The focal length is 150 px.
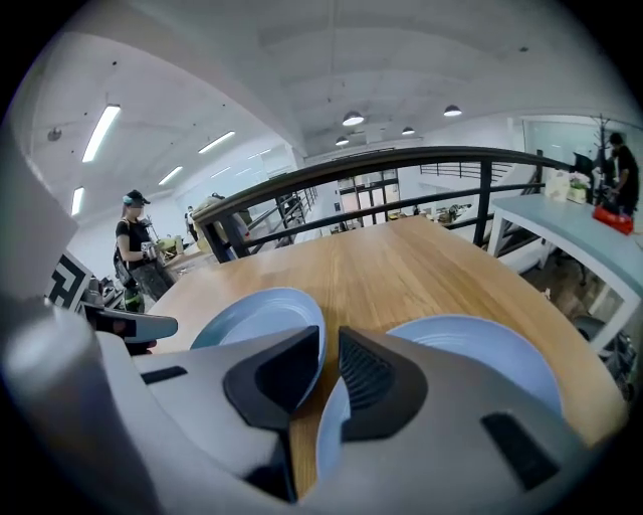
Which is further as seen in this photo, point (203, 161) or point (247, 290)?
point (203, 161)

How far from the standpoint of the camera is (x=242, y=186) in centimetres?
429.9

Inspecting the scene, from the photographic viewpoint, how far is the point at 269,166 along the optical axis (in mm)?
4189

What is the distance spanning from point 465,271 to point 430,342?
18.3cm

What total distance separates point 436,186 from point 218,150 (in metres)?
7.644

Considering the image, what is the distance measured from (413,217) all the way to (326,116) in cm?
531.8

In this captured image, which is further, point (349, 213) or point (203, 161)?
point (203, 161)

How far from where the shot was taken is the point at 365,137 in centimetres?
484.4

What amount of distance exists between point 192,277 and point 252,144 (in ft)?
15.728

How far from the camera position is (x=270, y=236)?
2.271ft

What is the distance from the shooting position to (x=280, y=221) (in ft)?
5.783

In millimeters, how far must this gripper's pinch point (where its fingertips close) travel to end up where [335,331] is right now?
134

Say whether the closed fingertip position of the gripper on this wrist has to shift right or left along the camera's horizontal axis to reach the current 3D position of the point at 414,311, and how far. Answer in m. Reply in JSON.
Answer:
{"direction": "right", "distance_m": 0.144}

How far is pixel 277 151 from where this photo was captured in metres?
3.948

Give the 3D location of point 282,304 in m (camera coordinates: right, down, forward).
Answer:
(-0.084, 0.095, 0.273)

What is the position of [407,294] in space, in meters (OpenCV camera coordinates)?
(0.141, 0.070, 0.244)

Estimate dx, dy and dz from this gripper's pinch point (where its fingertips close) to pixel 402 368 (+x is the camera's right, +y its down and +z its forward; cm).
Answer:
(3.9, -0.4, -5.4)

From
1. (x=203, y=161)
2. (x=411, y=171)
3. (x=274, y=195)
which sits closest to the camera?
(x=274, y=195)

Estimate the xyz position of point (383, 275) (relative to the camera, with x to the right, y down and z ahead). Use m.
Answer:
(0.117, 0.044, 0.304)

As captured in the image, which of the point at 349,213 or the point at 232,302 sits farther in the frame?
the point at 349,213

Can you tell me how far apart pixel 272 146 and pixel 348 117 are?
92.45 inches

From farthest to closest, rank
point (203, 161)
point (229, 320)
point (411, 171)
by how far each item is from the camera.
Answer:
point (411, 171) → point (203, 161) → point (229, 320)

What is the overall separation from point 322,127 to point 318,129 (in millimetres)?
133

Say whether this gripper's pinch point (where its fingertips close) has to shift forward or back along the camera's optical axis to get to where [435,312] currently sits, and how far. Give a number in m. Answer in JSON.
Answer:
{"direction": "forward", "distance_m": 0.088}

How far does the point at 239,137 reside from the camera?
339.4 centimetres

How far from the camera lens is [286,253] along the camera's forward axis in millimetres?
518

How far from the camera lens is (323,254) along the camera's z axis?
0.445 m
